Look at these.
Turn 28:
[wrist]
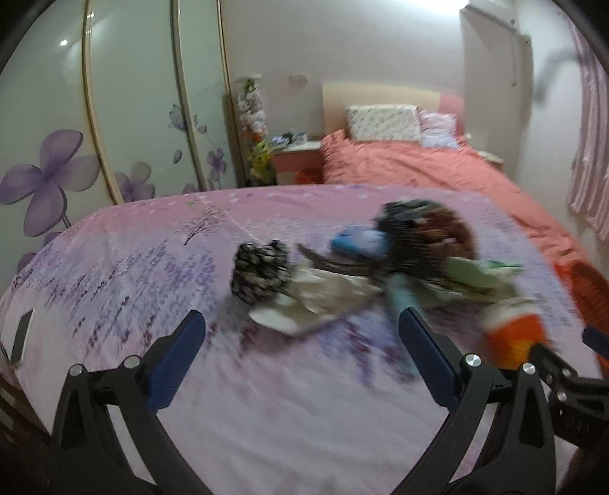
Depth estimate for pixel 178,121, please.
about 119.9 cm
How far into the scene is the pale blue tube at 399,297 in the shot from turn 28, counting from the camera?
about 21.3 cm
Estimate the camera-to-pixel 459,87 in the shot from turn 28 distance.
about 159.0 cm
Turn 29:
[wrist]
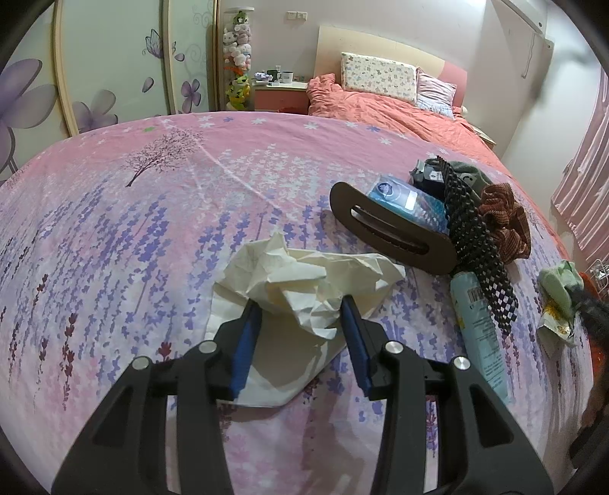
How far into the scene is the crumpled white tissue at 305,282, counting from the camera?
about 10.5 cm
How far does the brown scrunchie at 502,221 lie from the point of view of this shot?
about 14.5 cm
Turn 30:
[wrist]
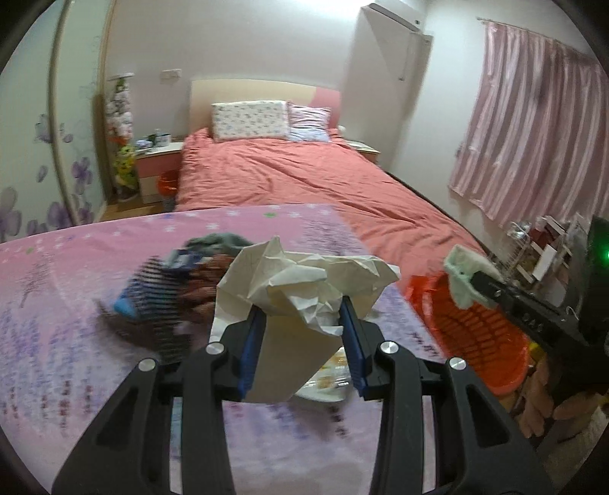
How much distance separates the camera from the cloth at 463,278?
about 19.0 cm
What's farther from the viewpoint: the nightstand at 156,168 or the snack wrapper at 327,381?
the nightstand
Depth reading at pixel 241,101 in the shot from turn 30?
about 168.2 cm
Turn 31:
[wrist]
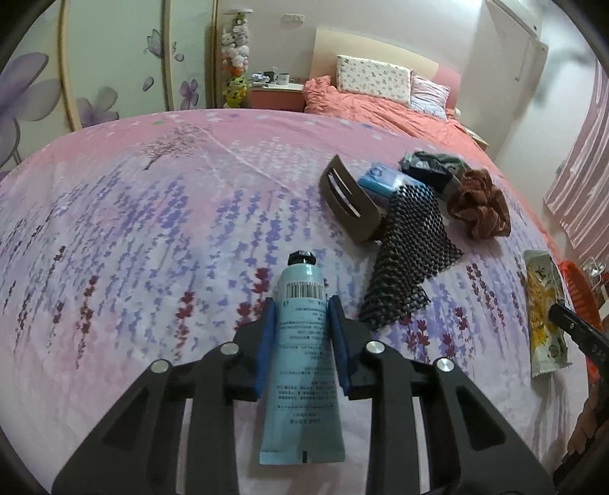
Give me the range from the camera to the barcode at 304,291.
about 11.7 cm
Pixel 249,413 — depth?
about 9.6 cm
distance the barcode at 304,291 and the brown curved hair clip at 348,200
about 9.6 cm
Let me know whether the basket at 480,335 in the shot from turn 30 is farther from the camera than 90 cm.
no
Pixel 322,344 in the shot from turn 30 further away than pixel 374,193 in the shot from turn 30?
no
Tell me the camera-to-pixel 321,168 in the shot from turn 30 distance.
about 151.6 cm
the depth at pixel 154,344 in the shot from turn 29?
about 10.6 cm
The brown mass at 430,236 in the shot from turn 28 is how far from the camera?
about 24.4 cm
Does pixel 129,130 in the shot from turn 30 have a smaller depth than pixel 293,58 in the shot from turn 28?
yes
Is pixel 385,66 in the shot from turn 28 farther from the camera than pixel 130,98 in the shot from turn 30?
yes
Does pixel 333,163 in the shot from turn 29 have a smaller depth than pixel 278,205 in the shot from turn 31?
no
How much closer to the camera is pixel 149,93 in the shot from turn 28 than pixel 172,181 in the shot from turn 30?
66.2 cm
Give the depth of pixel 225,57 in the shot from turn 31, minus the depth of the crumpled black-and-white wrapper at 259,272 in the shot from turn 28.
117.1 cm
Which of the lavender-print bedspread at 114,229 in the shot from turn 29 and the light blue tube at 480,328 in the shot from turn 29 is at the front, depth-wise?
the light blue tube
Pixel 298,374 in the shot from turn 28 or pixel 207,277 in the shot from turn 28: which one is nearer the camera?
pixel 298,374 in the shot from turn 28
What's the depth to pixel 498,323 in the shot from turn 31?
about 14.4 cm
